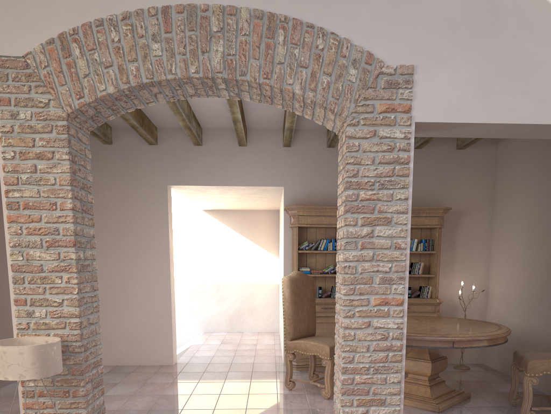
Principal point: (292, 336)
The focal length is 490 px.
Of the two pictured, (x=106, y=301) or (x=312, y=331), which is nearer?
(x=312, y=331)

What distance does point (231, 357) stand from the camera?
6.84 metres

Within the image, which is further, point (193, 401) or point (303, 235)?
point (303, 235)

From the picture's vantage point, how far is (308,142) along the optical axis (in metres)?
5.94

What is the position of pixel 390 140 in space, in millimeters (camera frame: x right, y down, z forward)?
(642, -1280, 3183)

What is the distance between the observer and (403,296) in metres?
3.35

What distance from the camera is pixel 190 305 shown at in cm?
910

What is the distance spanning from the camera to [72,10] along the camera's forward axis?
2.99 m

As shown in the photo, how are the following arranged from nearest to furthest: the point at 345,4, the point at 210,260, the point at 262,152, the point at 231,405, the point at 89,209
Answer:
1. the point at 345,4
2. the point at 89,209
3. the point at 231,405
4. the point at 262,152
5. the point at 210,260

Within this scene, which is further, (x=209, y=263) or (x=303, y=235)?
(x=209, y=263)

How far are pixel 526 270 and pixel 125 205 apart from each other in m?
4.74

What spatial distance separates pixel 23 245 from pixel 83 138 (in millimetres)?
842

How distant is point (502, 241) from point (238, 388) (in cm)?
364

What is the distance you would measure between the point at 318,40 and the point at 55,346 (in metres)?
2.53

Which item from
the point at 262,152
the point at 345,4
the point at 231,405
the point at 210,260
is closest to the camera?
the point at 345,4

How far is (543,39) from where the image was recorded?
3.13 metres

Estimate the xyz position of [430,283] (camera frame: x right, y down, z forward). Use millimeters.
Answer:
(1747, -685, 6166)

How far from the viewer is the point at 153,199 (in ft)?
19.6

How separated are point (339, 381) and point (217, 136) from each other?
3.80 metres

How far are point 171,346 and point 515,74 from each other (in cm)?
467

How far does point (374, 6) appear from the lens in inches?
120

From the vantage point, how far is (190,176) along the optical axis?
5.95 meters

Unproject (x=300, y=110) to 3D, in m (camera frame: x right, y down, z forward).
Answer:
(0.06, -1.57, 3.39)
